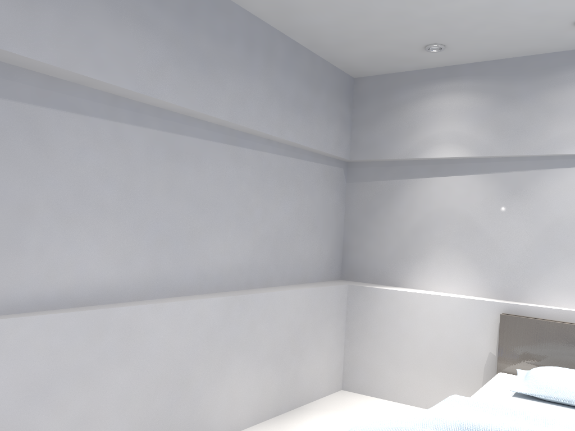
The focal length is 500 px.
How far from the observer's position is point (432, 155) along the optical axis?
409cm

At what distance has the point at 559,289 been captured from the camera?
3586mm

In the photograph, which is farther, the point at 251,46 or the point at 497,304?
the point at 497,304

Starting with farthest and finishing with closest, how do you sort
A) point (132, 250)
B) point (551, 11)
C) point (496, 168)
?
point (496, 168)
point (551, 11)
point (132, 250)

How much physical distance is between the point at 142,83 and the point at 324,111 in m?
1.87

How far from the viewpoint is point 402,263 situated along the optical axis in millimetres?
4285

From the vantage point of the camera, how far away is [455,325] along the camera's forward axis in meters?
3.83

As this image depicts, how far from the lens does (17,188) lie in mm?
2216

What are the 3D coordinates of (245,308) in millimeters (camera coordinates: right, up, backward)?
(-279, -616, -3279)

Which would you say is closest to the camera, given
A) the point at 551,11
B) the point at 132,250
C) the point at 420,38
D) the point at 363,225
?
the point at 132,250

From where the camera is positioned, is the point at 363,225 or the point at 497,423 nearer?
the point at 497,423

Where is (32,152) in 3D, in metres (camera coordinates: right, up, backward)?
(-1.16, 0.28, -2.27)

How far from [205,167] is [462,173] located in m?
2.13

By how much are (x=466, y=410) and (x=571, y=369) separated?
0.97 meters

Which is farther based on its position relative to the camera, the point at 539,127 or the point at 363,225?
the point at 363,225

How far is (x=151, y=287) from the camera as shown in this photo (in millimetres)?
2842

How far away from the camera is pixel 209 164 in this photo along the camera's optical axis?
3.18 meters

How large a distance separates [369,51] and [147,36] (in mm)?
1892

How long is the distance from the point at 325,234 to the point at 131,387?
224 cm

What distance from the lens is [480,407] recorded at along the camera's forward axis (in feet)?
8.45

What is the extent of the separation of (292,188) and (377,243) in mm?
1020

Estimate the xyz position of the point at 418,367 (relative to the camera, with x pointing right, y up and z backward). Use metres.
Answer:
(1.04, -1.21, -3.95)

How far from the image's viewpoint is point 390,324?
407cm
